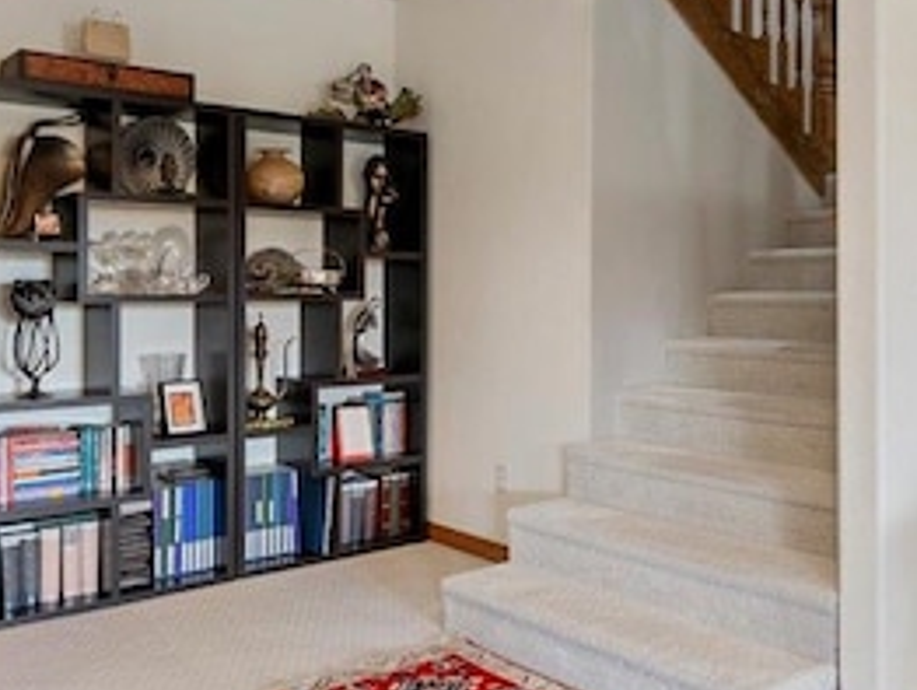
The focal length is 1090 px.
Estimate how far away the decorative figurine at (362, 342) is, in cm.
467.6
